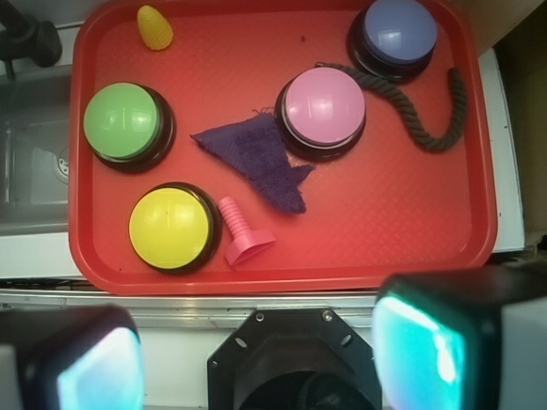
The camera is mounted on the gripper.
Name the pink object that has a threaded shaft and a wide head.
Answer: toy plastic bolt
How far does the spot at pixel (97, 131) lie from the point of view of this shot? Use m.
Answer: 0.274m.
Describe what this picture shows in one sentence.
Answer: A gripper's camera looks down at a red tray beside a sink, holding four round push buttons in green, yellow, pink and blue, along with a purple cloth, a dark rope, a pink plastic bolt and a small yellow object.
Please report the distance between the lens and the rag at pixel (262, 161). Use m.
Answer: 0.293m.
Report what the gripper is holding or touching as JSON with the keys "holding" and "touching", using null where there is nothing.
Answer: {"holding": null, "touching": null}
